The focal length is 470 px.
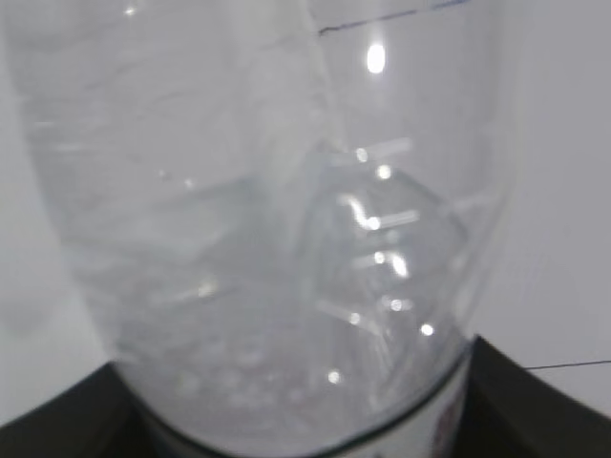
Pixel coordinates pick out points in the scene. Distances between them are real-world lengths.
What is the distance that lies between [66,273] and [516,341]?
34.3cm

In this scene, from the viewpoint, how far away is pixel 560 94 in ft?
1.178

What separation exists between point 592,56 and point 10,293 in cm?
44.1

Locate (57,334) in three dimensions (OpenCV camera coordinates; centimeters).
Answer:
(-18.4, 9.0, 34.8)

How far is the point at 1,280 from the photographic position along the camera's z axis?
12.02 inches

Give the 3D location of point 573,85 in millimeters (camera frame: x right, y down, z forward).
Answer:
(199, -95, 354)

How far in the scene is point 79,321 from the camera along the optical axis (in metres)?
0.375

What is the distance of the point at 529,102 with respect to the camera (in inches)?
14.43

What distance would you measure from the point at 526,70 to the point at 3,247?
1.315 feet

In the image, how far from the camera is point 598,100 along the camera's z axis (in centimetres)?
34.7

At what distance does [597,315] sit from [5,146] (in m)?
0.431

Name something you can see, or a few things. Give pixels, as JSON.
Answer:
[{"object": "bottle", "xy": [277, 239]}]

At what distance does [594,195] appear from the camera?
1.146 feet

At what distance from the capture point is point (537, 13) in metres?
0.371

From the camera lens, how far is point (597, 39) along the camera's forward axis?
347 mm
